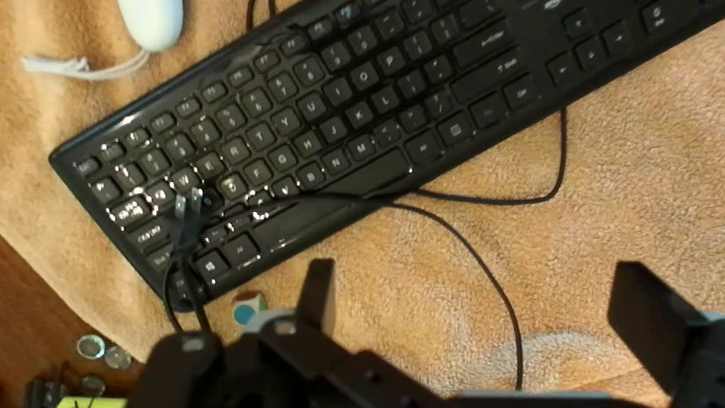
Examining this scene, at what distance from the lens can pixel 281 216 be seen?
34.3 cm

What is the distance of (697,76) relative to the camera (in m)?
0.342

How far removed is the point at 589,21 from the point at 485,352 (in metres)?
0.237

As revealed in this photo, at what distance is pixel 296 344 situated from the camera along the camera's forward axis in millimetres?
108

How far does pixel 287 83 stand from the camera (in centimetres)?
31.9

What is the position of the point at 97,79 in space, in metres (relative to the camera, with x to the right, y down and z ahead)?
(-0.163, -0.076, 0.322)

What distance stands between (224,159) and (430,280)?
166mm

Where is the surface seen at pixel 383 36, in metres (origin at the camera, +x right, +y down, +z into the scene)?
(0.013, -0.101, 0.314)

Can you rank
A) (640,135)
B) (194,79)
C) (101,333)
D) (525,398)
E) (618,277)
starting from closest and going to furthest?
(525,398)
(618,277)
(194,79)
(640,135)
(101,333)

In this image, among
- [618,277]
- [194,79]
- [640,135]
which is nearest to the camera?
[618,277]

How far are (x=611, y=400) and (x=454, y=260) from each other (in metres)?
0.275

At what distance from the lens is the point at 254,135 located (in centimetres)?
32.7

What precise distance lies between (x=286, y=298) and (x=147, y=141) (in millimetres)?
141

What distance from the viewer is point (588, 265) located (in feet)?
1.215

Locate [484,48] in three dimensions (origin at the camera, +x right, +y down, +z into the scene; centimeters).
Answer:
(7.5, -9.5, 31.9)

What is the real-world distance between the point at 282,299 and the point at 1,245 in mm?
202

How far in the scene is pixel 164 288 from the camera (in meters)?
0.351

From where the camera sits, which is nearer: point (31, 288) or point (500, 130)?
point (500, 130)

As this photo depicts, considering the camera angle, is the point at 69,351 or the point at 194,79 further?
the point at 69,351

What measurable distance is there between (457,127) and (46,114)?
0.876 ft

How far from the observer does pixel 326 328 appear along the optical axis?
13.2 cm

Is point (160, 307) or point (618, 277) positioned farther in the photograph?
point (160, 307)

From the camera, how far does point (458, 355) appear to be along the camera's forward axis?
1.236 ft
